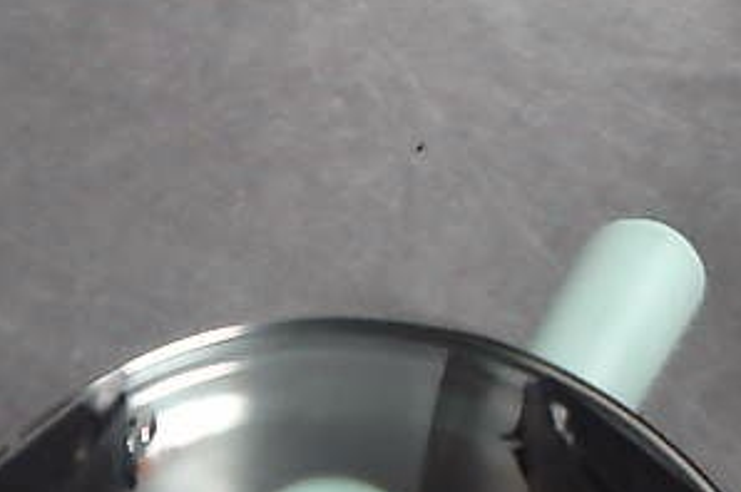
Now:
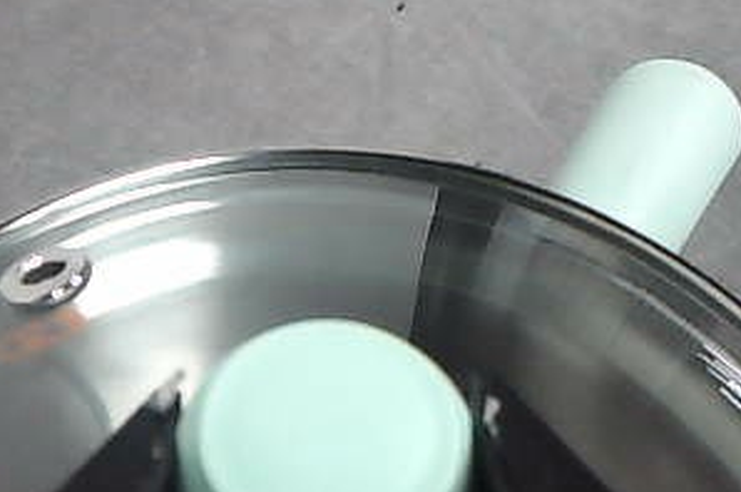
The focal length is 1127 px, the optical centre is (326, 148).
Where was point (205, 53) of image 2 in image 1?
[244, 196]
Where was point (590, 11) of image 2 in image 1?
[593, 147]
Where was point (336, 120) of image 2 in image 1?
[363, 256]
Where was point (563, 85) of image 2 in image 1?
[568, 218]
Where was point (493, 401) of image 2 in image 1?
on the gripper
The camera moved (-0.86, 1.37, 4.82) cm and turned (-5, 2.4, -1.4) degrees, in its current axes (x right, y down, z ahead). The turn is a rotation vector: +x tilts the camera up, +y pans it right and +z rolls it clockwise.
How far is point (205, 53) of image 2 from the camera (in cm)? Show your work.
Match in image 1: (244, 196)
Lens distortion: small
Without the rotation = (244, 196) rotated by (5, -2.4, 1.4) degrees = (196, 95)
Shift in y = 95 - 53 = 42 px
Pixels from centre = 95 - 148 = -53 px
Depth = (focal length × move down - pixels from centre × move ahead) / shift = (1127 × 1.37 - (-53) × 4.82) / 42 = (1543.99 - (-255.46)) / 42 = 1799.45 / 42 = 42.8 cm
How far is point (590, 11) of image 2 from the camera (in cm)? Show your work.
Match in image 1: (593, 147)
Lens distortion: small
Without the rotation = (593, 147) rotated by (5, -2.4, 1.4) degrees = (546, 55)
Shift in x = 546 - 590 = -44 px
Pixels from centre = 546 - 326 = 220 px
Depth = (focal length × move right - pixels from centre × move ahead) / shift = (1127 × (-0.86) - 220 × 4.82) / (-44) = (-969.22 - 1060.4) / (-44) = -2029.62 / (-44) = 46.1 cm
